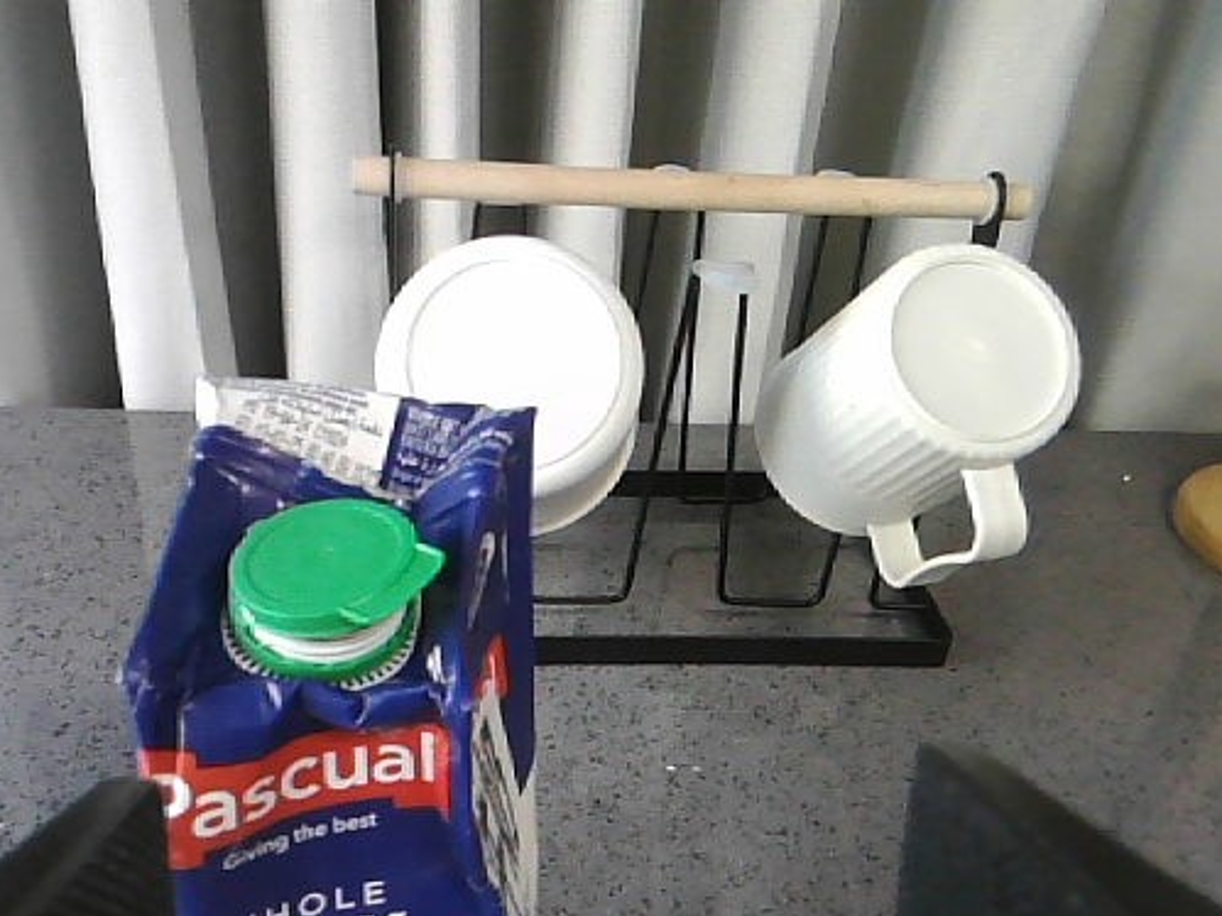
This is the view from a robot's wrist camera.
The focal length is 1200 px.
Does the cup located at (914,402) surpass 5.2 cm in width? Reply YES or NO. YES
